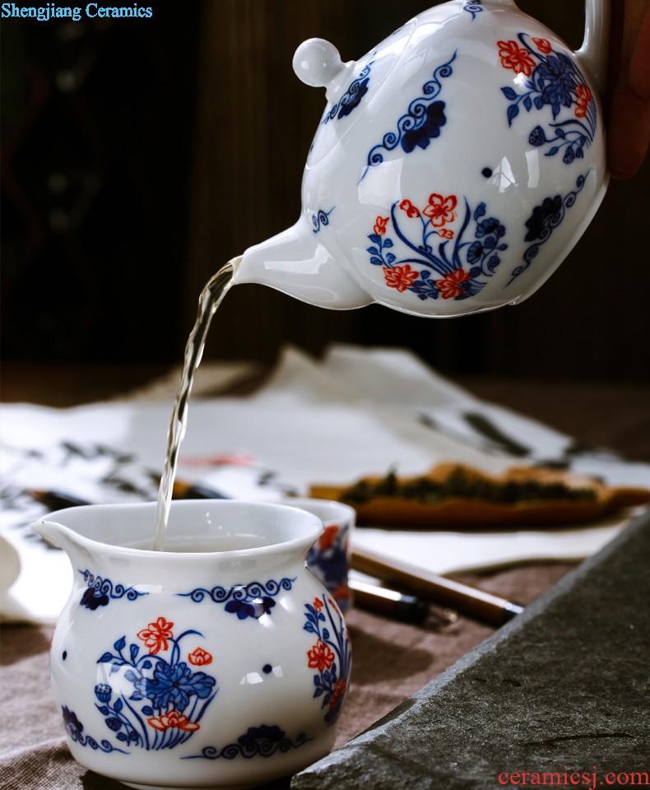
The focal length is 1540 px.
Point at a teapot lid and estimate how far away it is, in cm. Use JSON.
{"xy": [345, 82], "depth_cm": 45.2}
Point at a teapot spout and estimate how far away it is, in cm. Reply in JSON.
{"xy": [302, 269], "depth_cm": 46.1}
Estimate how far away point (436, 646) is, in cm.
56.0
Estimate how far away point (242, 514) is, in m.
0.466
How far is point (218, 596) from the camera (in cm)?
41.3
